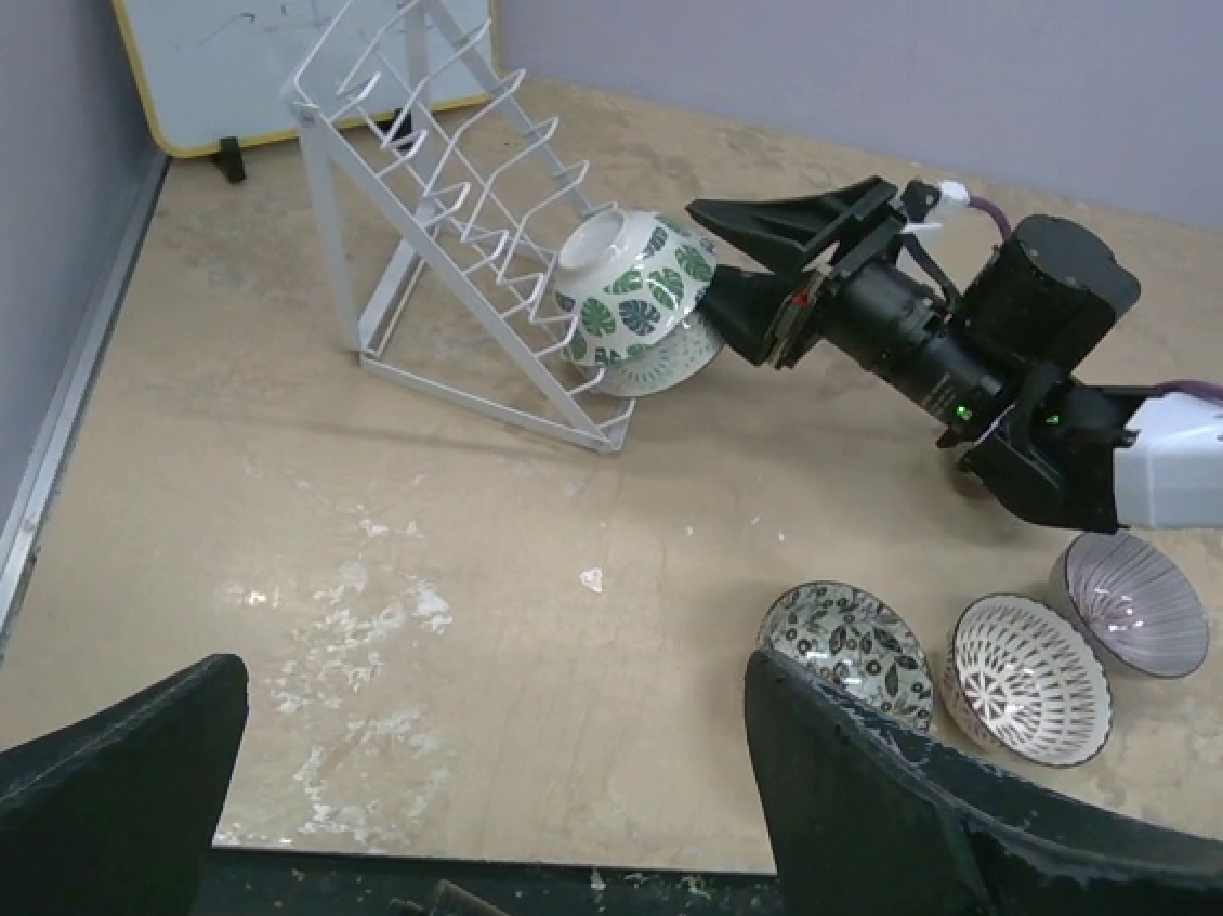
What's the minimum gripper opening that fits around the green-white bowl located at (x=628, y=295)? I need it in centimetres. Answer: ~9.3 centimetres.
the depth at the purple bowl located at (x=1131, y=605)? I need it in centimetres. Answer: ~61.1 centimetres.
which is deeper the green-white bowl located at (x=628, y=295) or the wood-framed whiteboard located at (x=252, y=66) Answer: The wood-framed whiteboard.
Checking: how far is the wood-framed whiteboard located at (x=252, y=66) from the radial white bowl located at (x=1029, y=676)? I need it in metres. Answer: ~0.704 metres.
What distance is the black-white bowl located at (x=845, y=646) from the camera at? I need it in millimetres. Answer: ~535 millimetres.
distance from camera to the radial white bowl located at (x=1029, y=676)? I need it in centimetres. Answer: ~56.0 centimetres.
